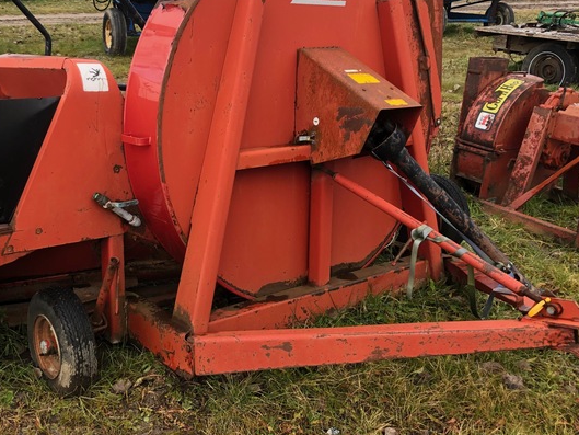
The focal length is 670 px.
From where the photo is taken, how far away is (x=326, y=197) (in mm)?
2922

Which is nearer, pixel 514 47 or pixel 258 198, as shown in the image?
pixel 258 198

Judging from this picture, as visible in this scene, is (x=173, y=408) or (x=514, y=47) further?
(x=514, y=47)

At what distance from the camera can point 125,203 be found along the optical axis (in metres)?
2.59

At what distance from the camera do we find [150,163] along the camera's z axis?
2.43 m

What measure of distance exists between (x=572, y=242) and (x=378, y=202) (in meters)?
2.22

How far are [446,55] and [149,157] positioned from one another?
11.8 m

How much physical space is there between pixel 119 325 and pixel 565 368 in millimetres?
1953

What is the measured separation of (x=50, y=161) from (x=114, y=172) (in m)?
0.25

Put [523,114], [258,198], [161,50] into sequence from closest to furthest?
1. [161,50]
2. [258,198]
3. [523,114]

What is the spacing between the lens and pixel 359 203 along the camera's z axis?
10.5ft

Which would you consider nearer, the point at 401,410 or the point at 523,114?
the point at 401,410

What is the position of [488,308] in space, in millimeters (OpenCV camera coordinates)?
(849, 388, 2948)

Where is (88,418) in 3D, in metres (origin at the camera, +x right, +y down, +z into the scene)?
(-0.77, 0.77, 2.53)

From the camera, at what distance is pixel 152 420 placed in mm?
2569

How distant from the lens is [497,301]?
141 inches

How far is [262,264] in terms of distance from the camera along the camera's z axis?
2.91 metres

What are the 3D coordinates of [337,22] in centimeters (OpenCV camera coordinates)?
(21, -84, 288)

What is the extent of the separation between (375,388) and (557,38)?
8.43 metres

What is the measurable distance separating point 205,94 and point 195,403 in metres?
1.22

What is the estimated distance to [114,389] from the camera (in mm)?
2692

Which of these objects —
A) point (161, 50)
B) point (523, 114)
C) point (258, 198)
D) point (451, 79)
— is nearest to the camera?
point (161, 50)

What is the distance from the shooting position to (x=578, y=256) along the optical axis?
4321 millimetres
